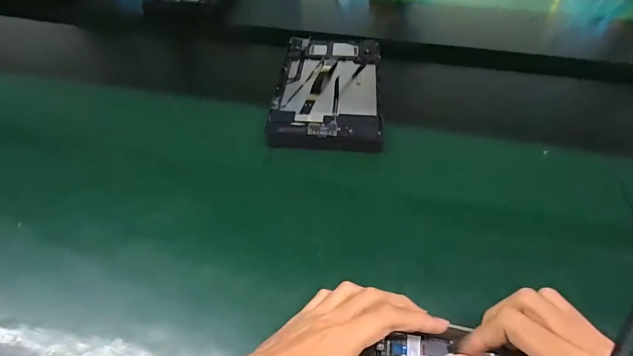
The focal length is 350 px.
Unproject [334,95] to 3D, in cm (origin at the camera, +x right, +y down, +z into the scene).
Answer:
(2.6, -11.8, 49.9)

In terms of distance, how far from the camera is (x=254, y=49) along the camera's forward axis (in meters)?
1.024

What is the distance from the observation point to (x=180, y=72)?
967mm

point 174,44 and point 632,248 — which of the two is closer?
point 632,248

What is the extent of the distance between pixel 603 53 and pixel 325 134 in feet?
3.741

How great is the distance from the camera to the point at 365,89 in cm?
50.9

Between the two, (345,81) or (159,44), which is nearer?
(345,81)

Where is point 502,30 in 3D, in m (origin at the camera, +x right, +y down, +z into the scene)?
(0.505, -0.402, 0.956)

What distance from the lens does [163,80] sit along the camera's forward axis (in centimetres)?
95.5

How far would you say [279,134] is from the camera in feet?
1.466

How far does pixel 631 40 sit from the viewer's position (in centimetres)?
100.9

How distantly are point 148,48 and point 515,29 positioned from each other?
968 millimetres

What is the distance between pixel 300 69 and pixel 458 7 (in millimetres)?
690

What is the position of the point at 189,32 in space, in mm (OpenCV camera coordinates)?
(-335, -386, 931)

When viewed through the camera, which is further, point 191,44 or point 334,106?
point 191,44

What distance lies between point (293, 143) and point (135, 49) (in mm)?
678

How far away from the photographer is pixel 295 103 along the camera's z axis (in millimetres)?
491

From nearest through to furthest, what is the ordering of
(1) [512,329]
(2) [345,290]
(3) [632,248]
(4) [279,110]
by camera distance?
(1) [512,329]
(2) [345,290]
(3) [632,248]
(4) [279,110]

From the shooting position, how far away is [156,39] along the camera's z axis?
90.5 cm

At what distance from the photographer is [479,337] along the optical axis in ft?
0.849

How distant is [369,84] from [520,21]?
2.231 feet

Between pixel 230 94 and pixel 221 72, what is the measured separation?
0.067 m

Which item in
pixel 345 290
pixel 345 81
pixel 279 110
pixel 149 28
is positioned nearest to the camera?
pixel 345 290
